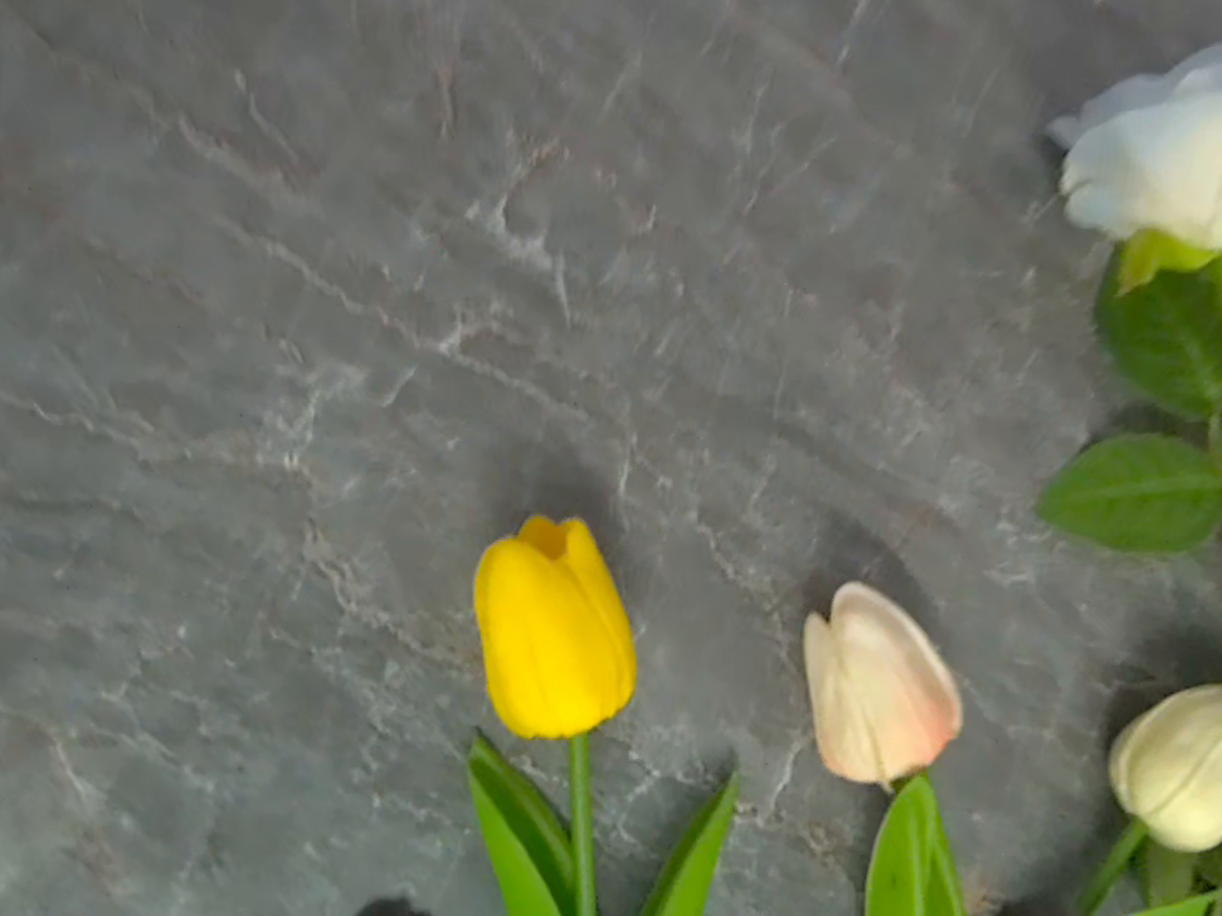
### How far should the jaws open to grab the yellow tulip at column 549, row 611? (Unit: centimeters) Format: JSON
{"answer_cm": 3.2}

### What depth does the camera see the thin green stem at column 587, row 901 at? (Unit: centimeters) Format: JSON
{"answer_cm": 22.4}

### What distance is there between the yellow tulip at column 549, row 611 and the thin green stem at column 587, row 901? (Unit: centimeters) Format: JSON
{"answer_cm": 6.8}

### I'd like the distance from the camera to the yellow tulip at column 549, row 611. (Unit: centimeters) Format: JSON
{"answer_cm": 21.0}

